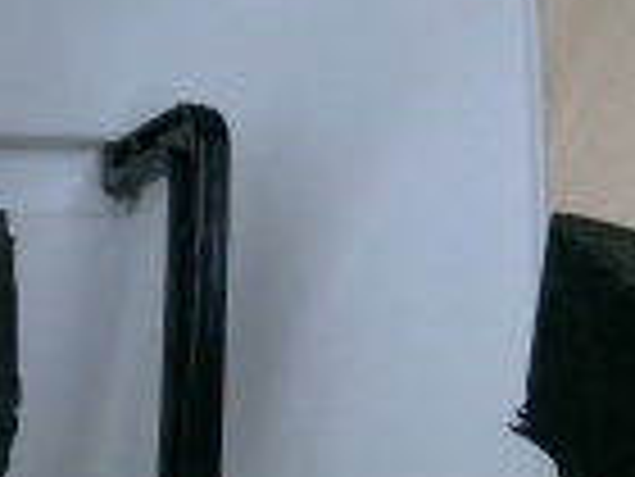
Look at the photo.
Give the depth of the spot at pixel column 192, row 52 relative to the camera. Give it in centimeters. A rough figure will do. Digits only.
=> 20
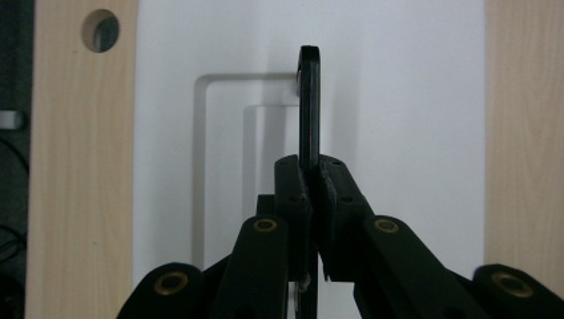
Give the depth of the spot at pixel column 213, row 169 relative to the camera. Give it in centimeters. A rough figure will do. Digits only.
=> 30
